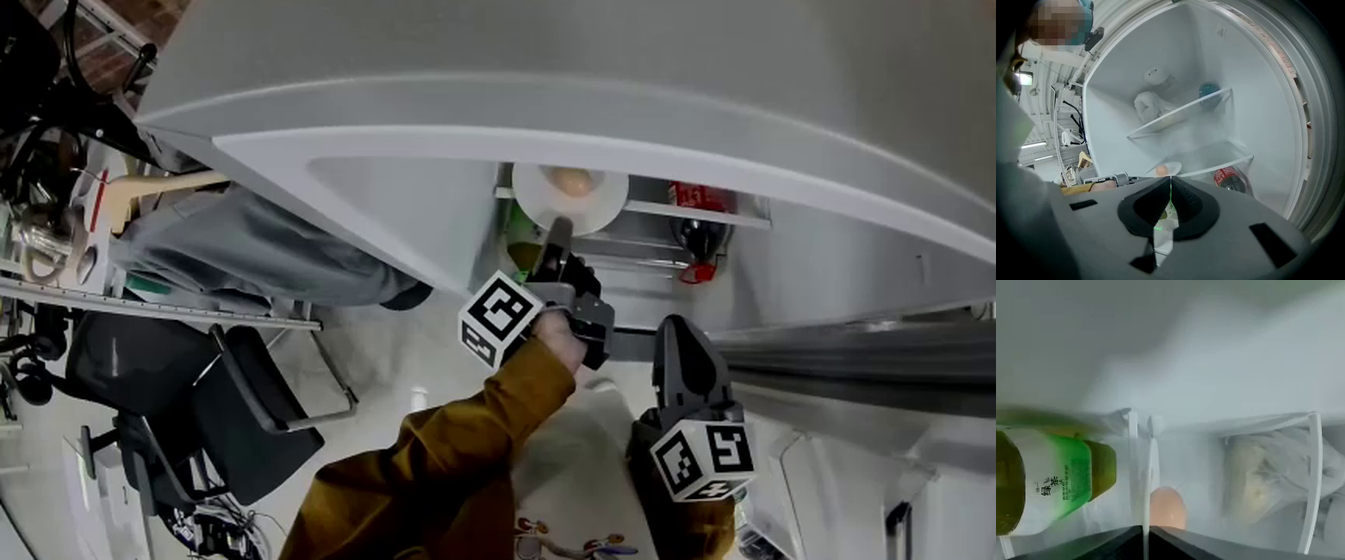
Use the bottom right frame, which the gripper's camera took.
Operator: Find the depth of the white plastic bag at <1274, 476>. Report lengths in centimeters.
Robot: 29.4 cm
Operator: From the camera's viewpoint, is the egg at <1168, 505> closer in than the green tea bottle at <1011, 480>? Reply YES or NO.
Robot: NO
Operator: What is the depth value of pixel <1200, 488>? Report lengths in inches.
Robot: 15.9 in
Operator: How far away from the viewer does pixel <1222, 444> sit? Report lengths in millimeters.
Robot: 427 mm
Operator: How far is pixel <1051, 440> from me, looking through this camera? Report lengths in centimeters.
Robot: 10.7 cm
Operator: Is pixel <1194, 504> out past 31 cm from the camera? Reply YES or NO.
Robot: YES
